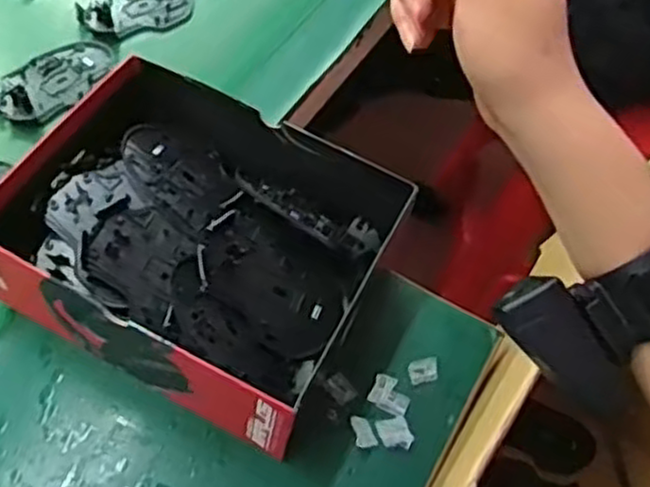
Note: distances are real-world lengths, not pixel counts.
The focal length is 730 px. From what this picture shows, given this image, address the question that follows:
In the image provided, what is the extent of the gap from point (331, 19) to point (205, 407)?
41.1cm

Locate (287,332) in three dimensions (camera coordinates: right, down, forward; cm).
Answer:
(-2.5, 6.0, 49.0)

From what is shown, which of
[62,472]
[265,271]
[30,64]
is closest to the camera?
[62,472]

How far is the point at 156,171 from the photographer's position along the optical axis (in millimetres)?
538

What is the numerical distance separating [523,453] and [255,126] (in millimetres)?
530

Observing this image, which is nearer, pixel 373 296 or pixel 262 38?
pixel 373 296

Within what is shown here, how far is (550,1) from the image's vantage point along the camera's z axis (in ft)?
1.04

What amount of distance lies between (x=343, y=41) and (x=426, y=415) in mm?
366

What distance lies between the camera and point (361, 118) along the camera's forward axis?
120.1 cm

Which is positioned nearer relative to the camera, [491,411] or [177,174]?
[491,411]

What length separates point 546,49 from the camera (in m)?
0.32

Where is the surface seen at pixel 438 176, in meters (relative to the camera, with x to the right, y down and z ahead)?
(0.220, -0.129, 1.433)

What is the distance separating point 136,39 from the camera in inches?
26.80

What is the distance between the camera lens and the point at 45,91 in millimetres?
634

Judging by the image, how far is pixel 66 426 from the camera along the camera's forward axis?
471 mm

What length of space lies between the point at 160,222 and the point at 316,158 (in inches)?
4.77

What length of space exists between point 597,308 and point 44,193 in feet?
1.21

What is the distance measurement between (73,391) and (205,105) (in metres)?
0.23

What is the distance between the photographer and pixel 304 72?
0.67m

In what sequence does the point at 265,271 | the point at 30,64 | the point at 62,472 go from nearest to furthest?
the point at 62,472, the point at 265,271, the point at 30,64

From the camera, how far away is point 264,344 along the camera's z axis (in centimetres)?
48.0

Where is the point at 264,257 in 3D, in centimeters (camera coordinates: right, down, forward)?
(-4.3, 1.0, 50.8)

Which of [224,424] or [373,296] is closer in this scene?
[224,424]
